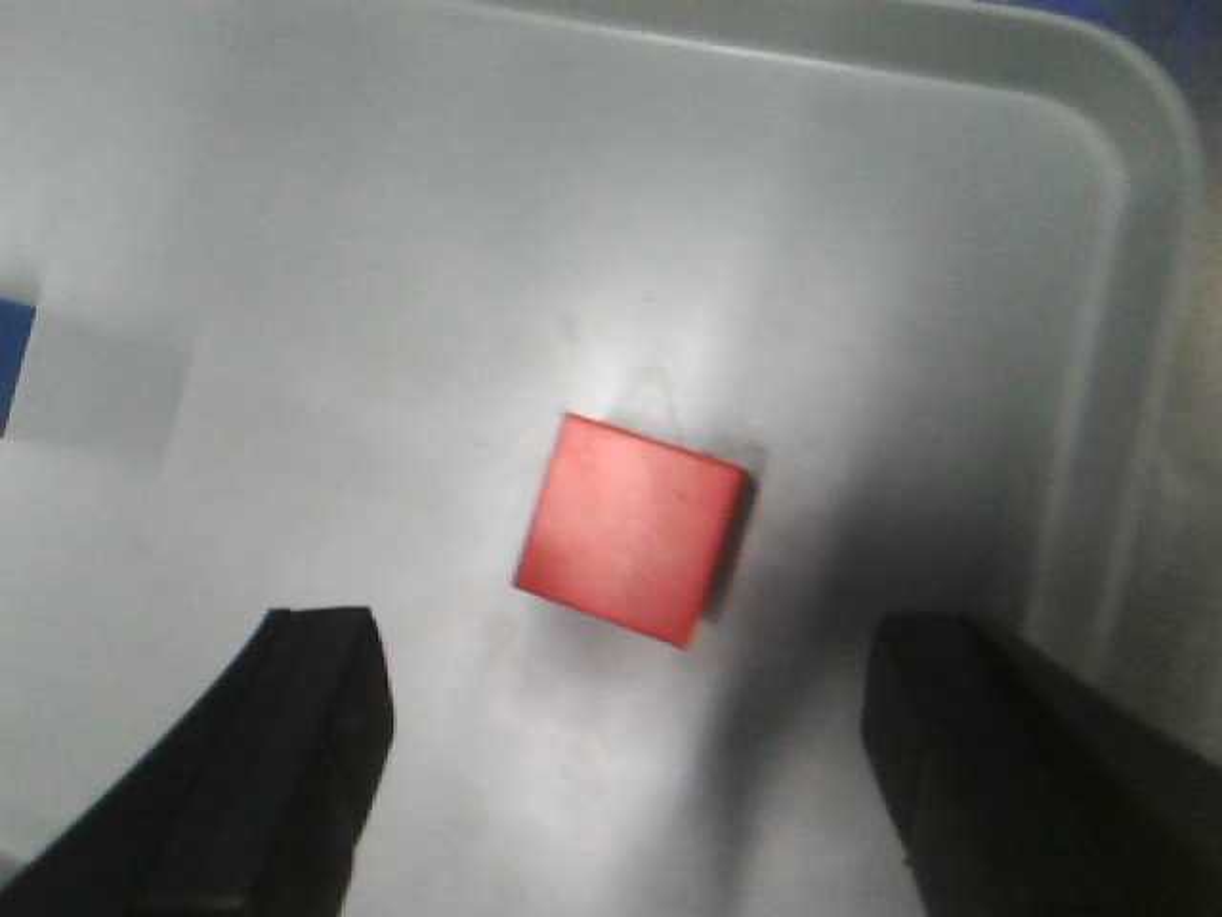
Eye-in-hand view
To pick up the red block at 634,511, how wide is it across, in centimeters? Approximately 3.5 cm
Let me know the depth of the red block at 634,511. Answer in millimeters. Approximately 175 mm
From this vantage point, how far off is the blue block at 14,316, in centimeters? Approximately 25.1 cm
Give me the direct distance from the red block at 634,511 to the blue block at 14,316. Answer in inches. Approximately 7.3 in
